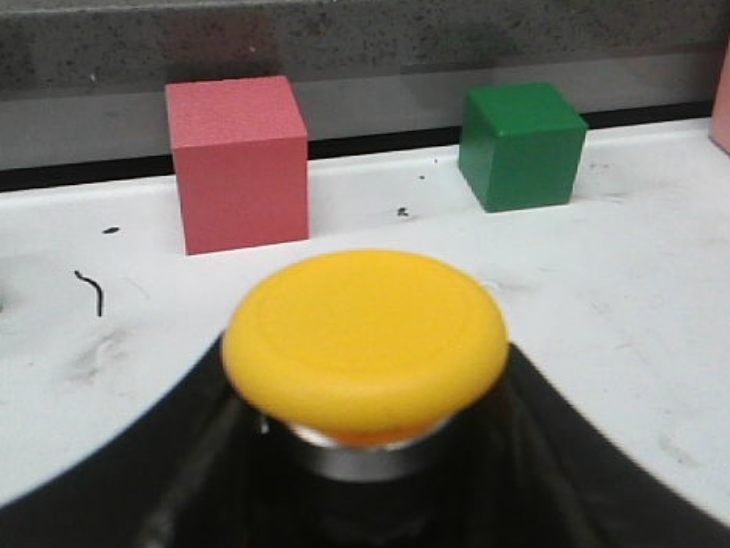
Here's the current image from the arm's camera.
> Depth check: is pixel (200, 456) in front of pixel (618, 58) from the camera's point of view? (yes/no)
Yes
> Depth check: is pixel (156, 461) in front of pixel (545, 69) from the camera's point of view? (yes/no)
Yes
> Depth check: is pixel (612, 545) in front of pixel (670, 81) from the camera's point of view? (yes/no)
Yes
> Estimate depth: pixel (534, 405).
94 mm
